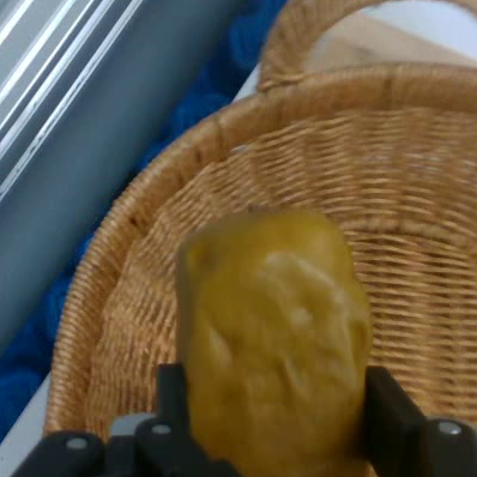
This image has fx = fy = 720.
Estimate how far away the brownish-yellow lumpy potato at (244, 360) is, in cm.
16.4
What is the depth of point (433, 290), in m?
0.332
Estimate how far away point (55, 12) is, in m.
0.516
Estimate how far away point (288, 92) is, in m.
0.308
